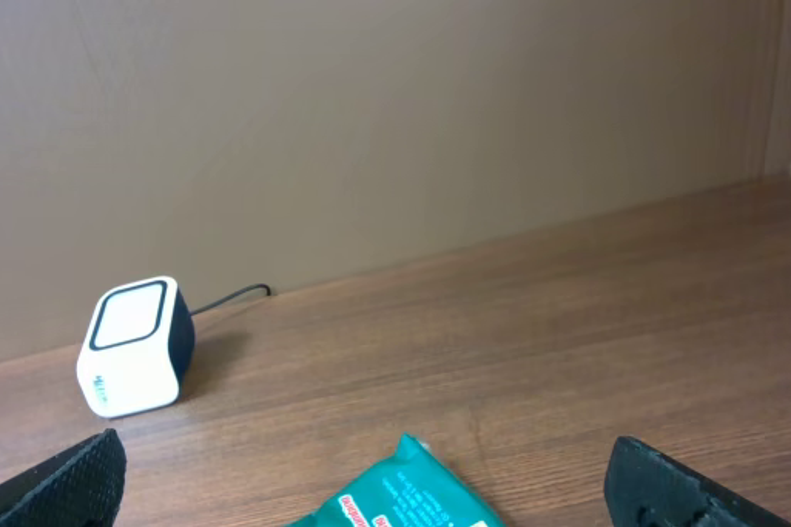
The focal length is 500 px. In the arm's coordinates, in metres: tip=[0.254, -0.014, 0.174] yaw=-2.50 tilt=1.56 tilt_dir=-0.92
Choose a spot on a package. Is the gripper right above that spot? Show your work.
Package: at (406, 510)
Spot straight below the gripper: below the picture
Gap right in the picture ≈ -0.014 m
Gap up in the picture ≈ 0.118 m
Picture right, in the arm's axes = (cos(yaw), sin(yaw)) = (cos(-2.50), sin(-2.50)) = (-0.801, -0.598)
Picture up, in the arm's axes = (-sin(yaw), cos(yaw)) = (0.598, -0.801)
Move = gap right × picture right + gap up × picture up = -0.014 × (-0.801, -0.598) + 0.118 × (0.598, -0.801) = (0.082, -0.086) m
Goal = tip + move = (0.254, -0.014) + (0.082, -0.086) = (0.336, -0.100) m
Length of the move = √(0.082² + (-0.086)²) = 0.119 m
Lined up (within 0.02 m)? 0.119 ≥ 0.02, so no
